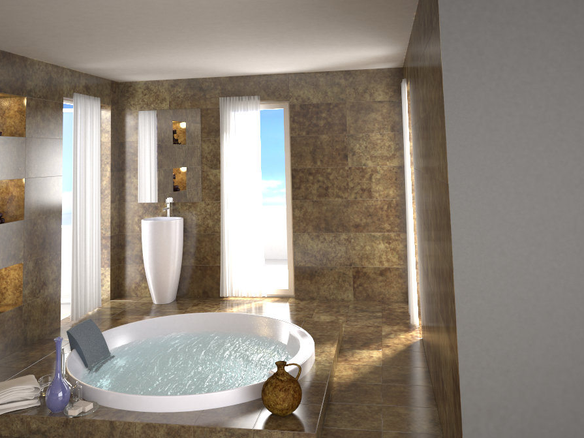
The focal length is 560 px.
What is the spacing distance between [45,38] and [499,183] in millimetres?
3421

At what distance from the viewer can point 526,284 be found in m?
2.38

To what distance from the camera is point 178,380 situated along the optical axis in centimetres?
407

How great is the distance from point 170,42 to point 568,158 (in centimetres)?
313

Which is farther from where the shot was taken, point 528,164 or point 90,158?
point 90,158

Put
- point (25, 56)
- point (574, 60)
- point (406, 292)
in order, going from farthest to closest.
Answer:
point (406, 292) → point (25, 56) → point (574, 60)

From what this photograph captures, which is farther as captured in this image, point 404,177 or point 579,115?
point 404,177

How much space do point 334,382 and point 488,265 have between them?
211cm

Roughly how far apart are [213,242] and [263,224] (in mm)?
2578

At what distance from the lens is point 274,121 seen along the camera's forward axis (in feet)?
71.7

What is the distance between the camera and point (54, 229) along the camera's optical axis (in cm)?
541

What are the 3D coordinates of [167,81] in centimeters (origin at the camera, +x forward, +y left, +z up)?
(644, 147, 160)

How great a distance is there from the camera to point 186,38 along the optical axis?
13.9ft

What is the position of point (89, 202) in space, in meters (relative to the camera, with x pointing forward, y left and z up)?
(5.96, 2.12, 0.17)

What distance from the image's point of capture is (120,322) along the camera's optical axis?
17.3ft

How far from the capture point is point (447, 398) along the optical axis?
3023 mm

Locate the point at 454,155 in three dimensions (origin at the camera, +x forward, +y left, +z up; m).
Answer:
(2.36, -0.68, 0.26)

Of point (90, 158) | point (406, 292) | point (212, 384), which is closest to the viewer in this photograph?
point (212, 384)

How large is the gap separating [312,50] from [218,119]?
1.87m

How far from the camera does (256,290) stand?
6.50 metres

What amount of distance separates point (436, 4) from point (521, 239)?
1.05 meters

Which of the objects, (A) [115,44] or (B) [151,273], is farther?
(B) [151,273]

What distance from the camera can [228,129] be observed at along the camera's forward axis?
250 inches
